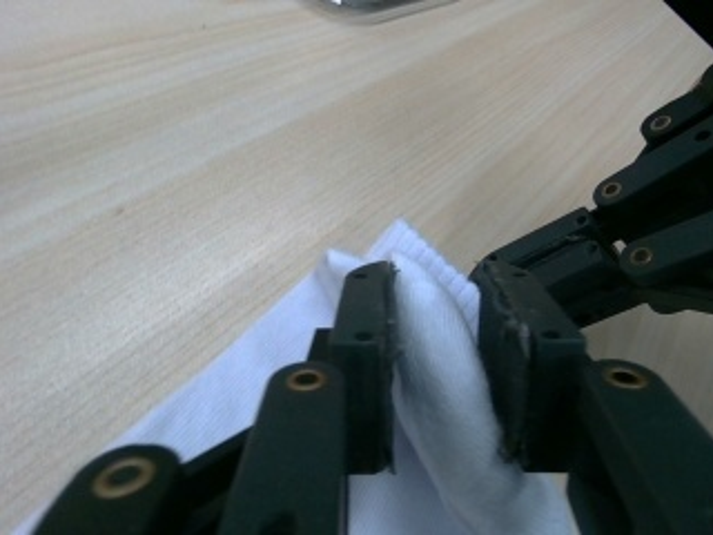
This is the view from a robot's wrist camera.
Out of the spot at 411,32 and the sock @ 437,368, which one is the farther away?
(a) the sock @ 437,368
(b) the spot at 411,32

b

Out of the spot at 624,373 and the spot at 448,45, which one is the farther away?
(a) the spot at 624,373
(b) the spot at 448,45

b

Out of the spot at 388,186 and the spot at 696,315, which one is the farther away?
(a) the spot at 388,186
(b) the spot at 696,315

b

